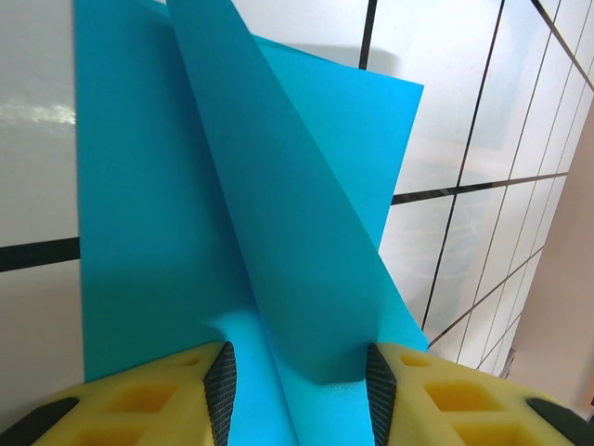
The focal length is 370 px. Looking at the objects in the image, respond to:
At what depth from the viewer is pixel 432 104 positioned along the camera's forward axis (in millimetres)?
141

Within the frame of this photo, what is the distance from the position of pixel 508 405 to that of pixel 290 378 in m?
0.054

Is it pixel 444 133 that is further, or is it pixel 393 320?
pixel 444 133

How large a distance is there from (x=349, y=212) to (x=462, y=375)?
3.9 cm

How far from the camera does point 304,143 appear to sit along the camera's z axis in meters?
0.071

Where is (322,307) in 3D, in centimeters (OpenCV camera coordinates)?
(0.6, 1.9, 8.5)

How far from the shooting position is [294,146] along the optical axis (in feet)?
0.231

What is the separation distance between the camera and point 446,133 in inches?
6.24

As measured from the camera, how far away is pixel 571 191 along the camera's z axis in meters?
0.528

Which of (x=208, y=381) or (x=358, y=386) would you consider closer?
(x=208, y=381)

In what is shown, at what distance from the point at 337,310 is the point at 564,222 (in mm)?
597

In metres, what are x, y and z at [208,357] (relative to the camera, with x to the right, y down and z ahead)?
(-0.019, 0.029, 0.079)

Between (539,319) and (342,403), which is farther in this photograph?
(539,319)

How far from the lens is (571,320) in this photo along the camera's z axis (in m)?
0.552

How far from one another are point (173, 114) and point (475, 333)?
33.3cm

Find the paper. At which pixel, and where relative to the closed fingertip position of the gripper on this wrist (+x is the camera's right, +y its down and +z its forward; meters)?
[278,232], offset (-0.005, -0.033, -0.017)

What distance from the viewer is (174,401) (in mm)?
62

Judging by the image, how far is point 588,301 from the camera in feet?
1.755
